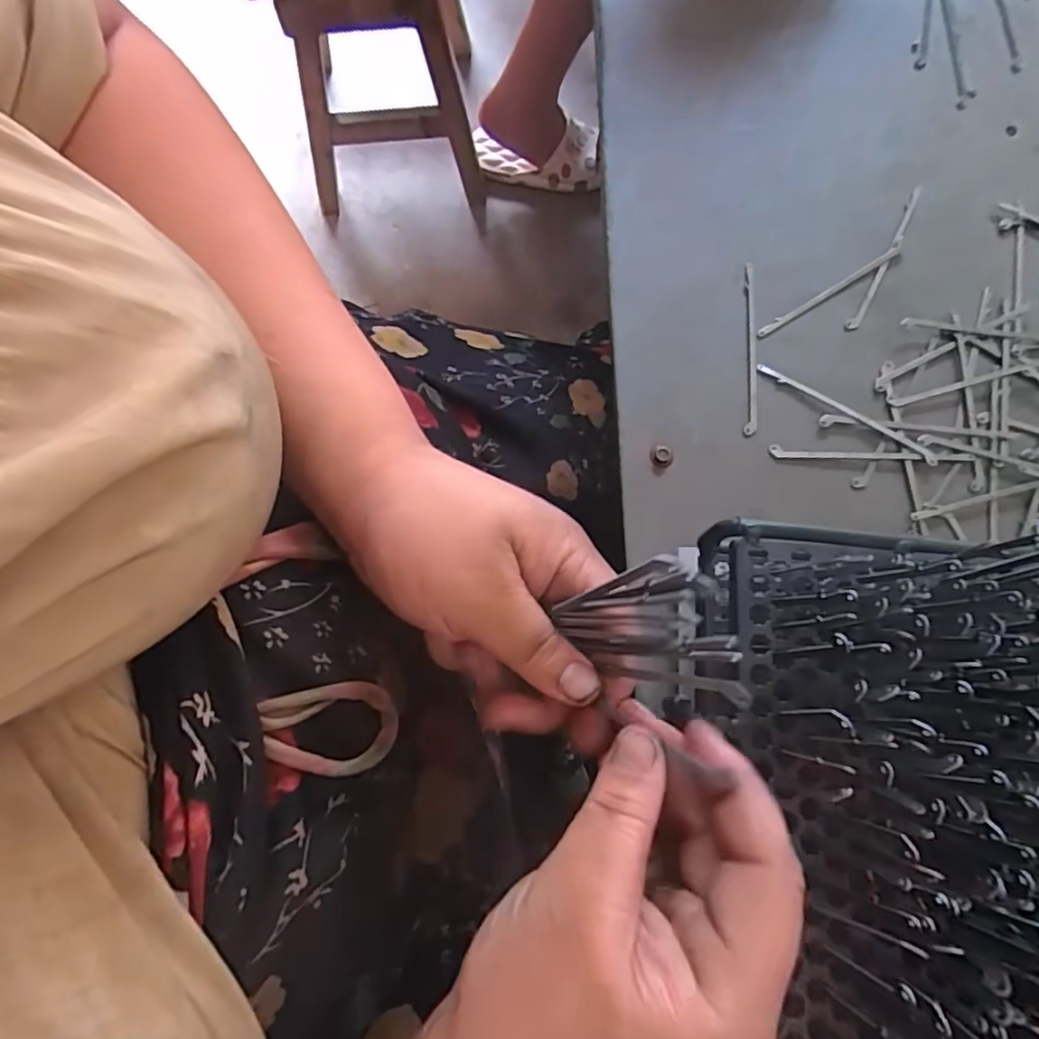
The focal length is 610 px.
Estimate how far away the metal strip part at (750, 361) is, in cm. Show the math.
Edges: (750, 264), (749, 438)
Actual size: about 10.5 cm
Apparent size = sqrt((750 - 749)^2 + (438 - 264)^2) = 174 px
Distance from the camera = focal length * actual size / apparent size = 610 * 10.5 / 174 = 36.8 cm
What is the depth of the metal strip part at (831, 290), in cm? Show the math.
Edges: (757, 338), (901, 248)
Actual size: about 10.5 cm
Apparent size = sqrt((901 - 757)^2 + (338 - 248)^2) = 170 px
Distance from the camera = focal length * actual size / apparent size = 610 * 10.5 / 170 = 37.7 cm
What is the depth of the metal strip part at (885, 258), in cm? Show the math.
Edges: (921, 189), (849, 331)
Actual size: about 9.9 cm
Apparent size = sqrt((921 - 849)^2 + (331 - 189)^2) = 159 px
Distance from the camera = focal length * actual size / apparent size = 610 * 9.9 / 159 = 38.0 cm
